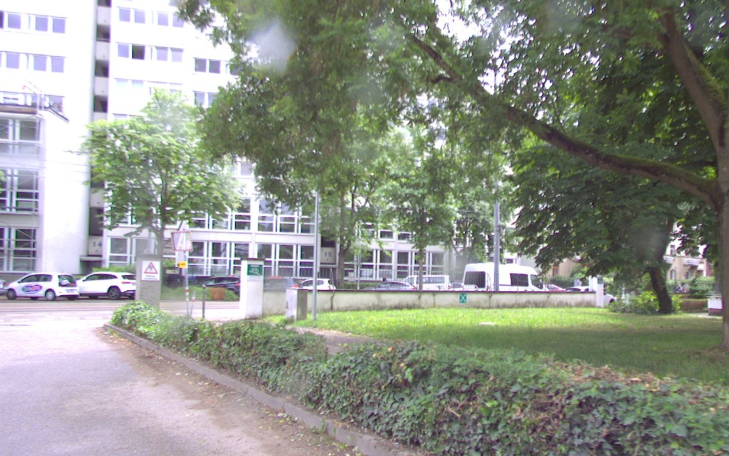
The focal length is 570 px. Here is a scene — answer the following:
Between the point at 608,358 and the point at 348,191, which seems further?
the point at 348,191

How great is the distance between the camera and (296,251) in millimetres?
49937

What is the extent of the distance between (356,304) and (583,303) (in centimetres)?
1318

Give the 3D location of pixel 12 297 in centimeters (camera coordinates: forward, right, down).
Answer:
(3231, -1863, 366)

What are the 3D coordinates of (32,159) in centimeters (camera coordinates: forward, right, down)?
(3992, -2153, -426)

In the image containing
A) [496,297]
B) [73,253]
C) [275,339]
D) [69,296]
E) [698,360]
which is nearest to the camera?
[275,339]

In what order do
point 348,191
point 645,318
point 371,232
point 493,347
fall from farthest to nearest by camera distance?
point 371,232
point 645,318
point 348,191
point 493,347

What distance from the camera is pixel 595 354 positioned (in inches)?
334

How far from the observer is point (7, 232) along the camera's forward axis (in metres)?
39.4

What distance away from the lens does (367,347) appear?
1044 centimetres

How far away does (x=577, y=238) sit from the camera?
12.8 meters

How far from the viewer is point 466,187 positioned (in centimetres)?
1436

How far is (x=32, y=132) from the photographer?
4278cm

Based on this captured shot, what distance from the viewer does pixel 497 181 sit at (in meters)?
16.8

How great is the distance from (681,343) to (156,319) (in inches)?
412

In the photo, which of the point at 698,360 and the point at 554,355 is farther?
the point at 554,355

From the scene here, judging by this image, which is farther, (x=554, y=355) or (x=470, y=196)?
(x=470, y=196)

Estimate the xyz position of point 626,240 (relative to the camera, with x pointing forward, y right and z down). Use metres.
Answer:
(12.22, 5.84, 0.27)

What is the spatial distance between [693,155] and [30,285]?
3211 centimetres

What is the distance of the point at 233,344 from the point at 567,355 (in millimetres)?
4888

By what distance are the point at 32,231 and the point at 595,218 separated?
38006mm

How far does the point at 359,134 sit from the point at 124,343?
25.7ft

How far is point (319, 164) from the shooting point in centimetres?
1381
